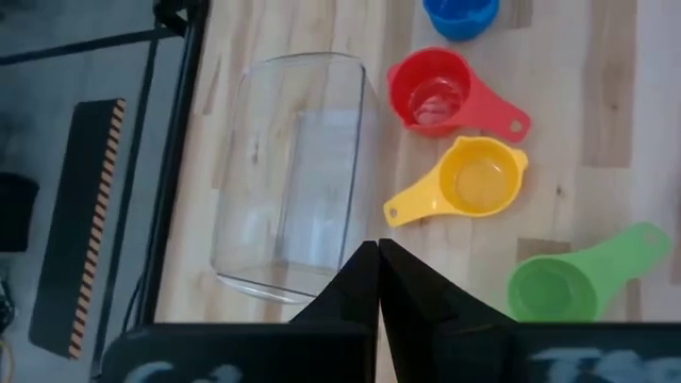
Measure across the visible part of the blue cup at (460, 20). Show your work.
Real size ≈ 6.6 cm
Endpoints: (431, 20), (492, 20)
Size in pixels = 492 − 431 = 61 px
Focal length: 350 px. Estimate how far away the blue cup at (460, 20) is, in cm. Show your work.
Depth = focal length × real size / size in pixels = 350 × 6.6 / 61 = 37.9 cm
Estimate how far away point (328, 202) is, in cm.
43.6
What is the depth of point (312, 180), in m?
0.450
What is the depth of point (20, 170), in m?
2.370
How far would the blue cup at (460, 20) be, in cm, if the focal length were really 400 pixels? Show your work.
Depth = focal length × real size / size in pixels = 400 × 6.6 / 61 = 43.3 cm
